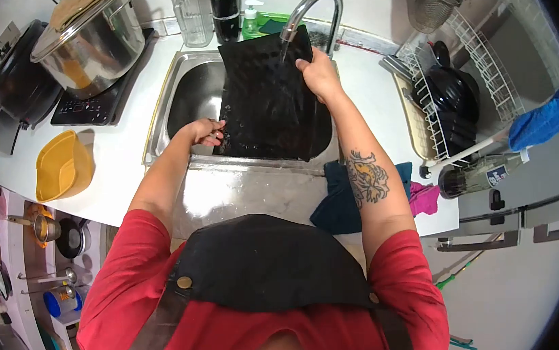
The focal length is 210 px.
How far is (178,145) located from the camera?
0.38 metres

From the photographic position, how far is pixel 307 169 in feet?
1.45

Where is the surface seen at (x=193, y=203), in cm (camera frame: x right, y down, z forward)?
(-17.1, 5.9, 39.2)

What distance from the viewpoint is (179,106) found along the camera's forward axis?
542mm

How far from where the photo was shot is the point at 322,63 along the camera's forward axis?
0.957 ft

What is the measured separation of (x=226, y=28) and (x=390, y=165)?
0.52 m

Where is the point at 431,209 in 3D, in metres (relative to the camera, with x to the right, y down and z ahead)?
(0.398, 0.092, 0.435)

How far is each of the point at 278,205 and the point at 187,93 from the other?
1.360 feet

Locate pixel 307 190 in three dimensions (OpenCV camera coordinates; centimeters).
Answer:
(5.7, 3.3, 42.8)

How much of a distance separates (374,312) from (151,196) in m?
0.34

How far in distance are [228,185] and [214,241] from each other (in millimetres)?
176

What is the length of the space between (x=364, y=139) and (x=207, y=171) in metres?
0.30

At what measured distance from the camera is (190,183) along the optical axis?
402mm

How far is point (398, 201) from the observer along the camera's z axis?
261 millimetres

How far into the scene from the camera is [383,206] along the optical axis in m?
0.27

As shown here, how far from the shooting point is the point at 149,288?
0.15m

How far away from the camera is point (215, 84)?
23.44 inches
